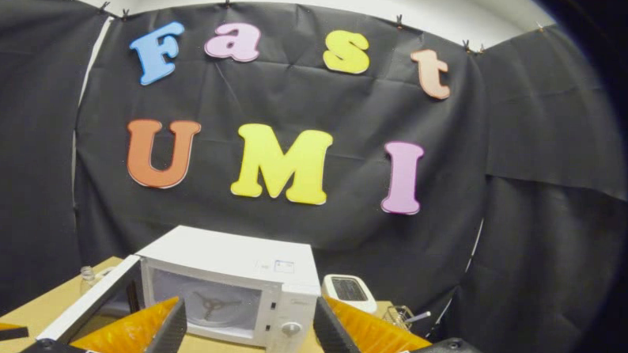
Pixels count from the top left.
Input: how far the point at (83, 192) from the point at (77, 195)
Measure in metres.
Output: It comes to 0.043 m.
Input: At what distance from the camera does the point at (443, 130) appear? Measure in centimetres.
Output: I'd estimate 98.4 cm.
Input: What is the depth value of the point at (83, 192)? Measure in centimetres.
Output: 75.4 cm.
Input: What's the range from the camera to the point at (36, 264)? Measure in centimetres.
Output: Somewhere near 46.6 cm.
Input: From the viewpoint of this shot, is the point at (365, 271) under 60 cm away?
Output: no
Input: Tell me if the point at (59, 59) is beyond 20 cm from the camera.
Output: yes
